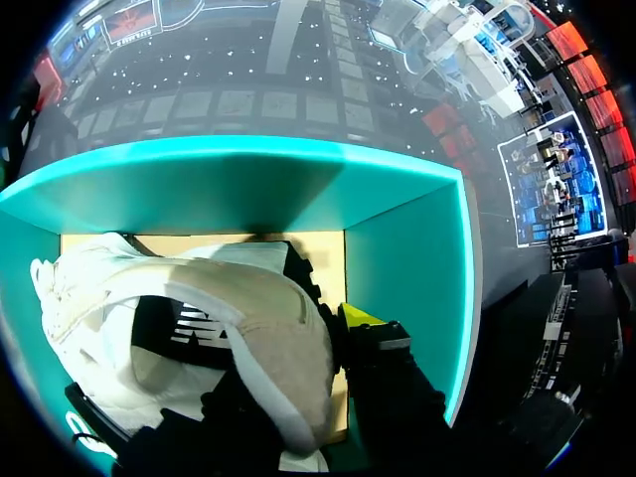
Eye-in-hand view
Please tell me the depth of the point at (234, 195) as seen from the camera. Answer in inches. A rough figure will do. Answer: 3 in from the camera.
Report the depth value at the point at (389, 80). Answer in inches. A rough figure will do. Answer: I'd estimate 11 in.
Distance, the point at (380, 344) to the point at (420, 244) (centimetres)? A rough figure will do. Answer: About 6 cm apart.
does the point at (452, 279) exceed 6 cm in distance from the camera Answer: yes
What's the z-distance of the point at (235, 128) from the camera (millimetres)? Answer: 192 mm.
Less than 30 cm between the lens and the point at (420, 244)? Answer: yes
